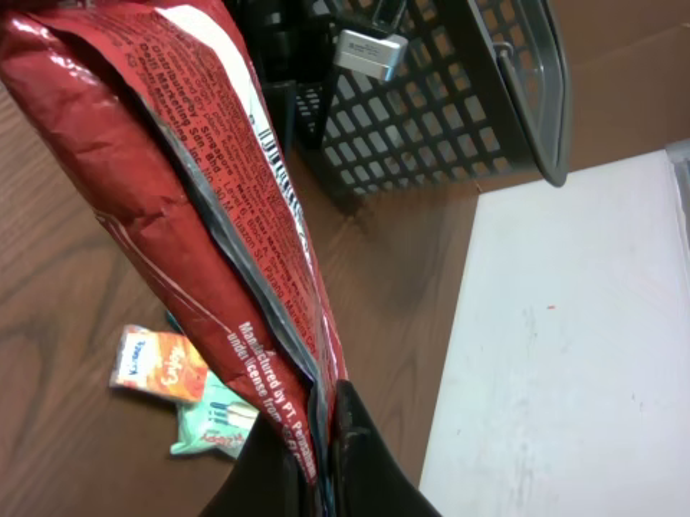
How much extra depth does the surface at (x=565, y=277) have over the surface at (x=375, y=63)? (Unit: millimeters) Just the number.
548
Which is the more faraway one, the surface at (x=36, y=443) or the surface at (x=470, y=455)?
surface at (x=470, y=455)
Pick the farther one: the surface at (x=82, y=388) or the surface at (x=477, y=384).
surface at (x=477, y=384)
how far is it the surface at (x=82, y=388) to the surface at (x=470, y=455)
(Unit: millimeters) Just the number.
560
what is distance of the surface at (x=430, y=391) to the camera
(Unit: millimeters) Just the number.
775
